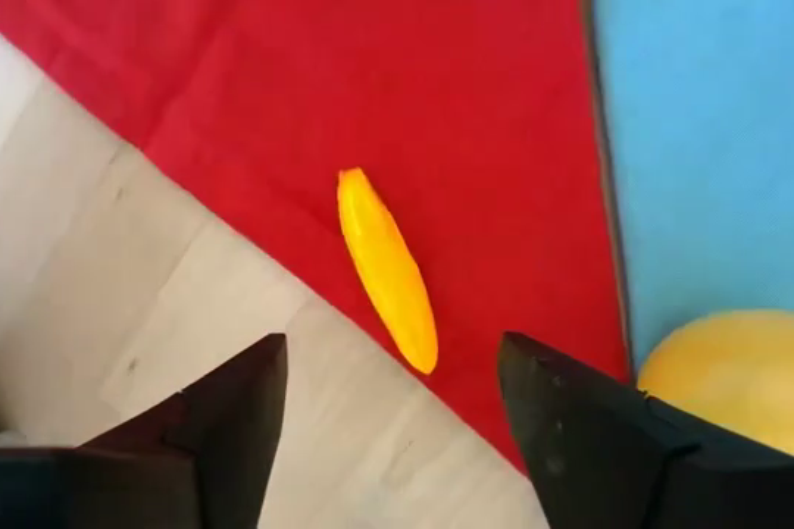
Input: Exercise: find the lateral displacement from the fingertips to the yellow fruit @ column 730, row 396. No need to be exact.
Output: right 80 millimetres
